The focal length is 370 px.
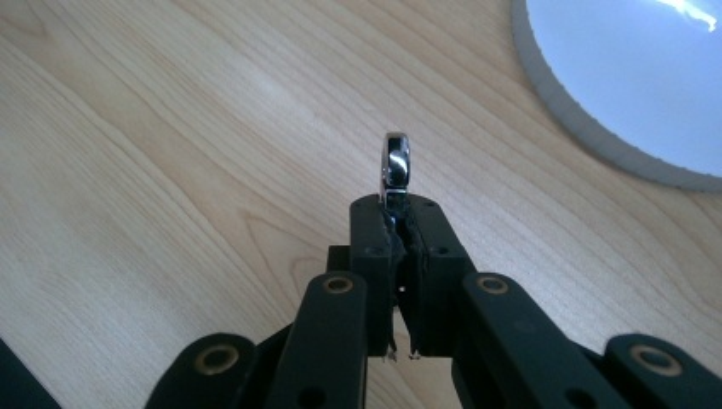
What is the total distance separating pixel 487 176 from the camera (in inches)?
6.51

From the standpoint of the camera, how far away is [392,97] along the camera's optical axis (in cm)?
17.5

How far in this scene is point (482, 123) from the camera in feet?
0.564

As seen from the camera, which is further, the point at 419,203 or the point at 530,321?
the point at 419,203

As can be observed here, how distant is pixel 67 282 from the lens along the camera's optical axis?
0.153 m

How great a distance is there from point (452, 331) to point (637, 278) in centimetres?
12.2

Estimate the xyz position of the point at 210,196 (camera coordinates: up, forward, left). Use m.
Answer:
(0.003, 0.162, 0.066)

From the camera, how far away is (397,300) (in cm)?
9.5

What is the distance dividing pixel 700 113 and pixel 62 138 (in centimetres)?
28.5

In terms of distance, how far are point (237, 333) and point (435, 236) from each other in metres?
0.101

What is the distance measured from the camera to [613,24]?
17.1cm

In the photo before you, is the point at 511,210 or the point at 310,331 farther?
the point at 511,210

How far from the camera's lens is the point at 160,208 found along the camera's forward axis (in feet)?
0.527

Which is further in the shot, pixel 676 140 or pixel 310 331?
pixel 676 140

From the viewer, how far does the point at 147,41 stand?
182 mm

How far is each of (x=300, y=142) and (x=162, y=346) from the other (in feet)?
0.334

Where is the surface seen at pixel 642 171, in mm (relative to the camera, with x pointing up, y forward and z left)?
(14, 162, -124)
